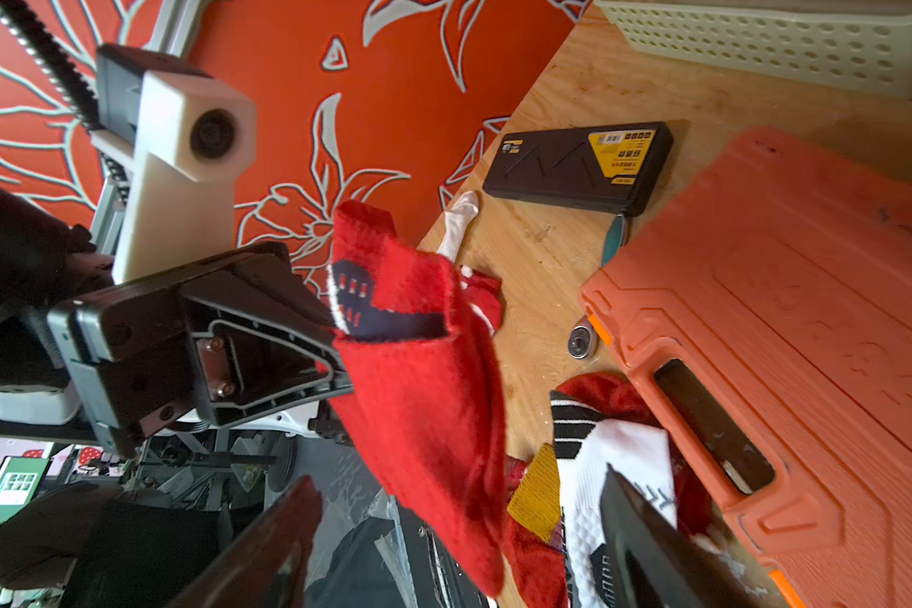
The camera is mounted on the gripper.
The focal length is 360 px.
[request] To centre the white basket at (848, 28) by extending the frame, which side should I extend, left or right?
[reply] right
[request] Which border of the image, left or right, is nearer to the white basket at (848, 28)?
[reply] right
